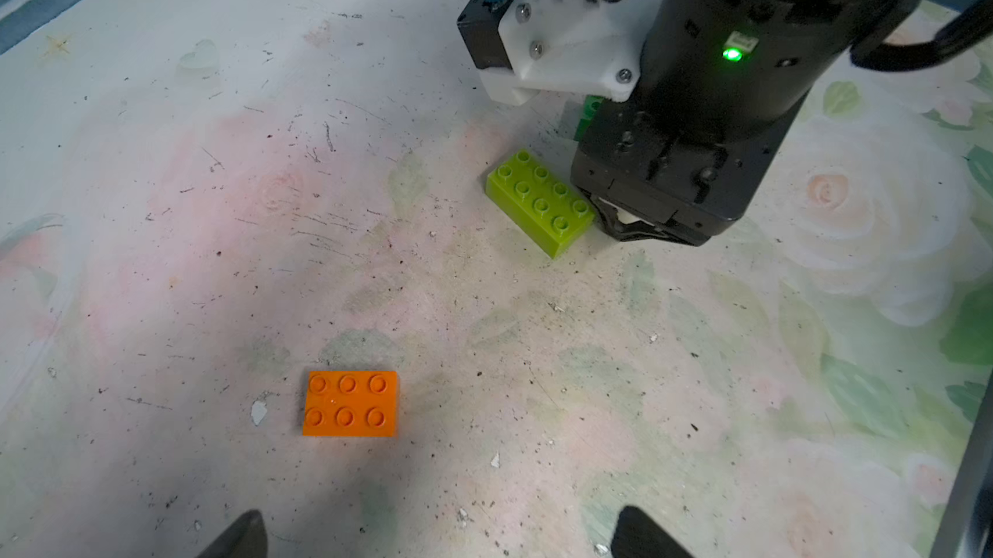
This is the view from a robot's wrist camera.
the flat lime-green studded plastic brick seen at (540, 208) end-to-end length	0.063 m
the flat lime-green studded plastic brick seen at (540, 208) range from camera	0.232 m
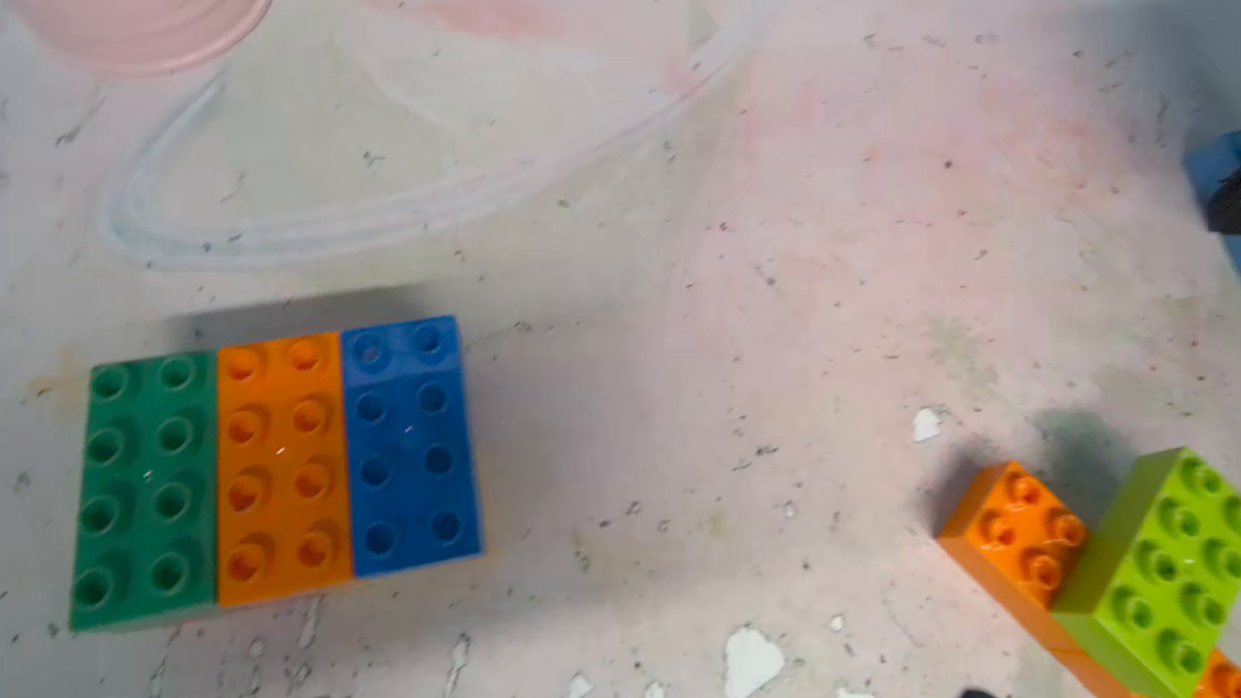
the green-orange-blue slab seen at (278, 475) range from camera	0.176 m
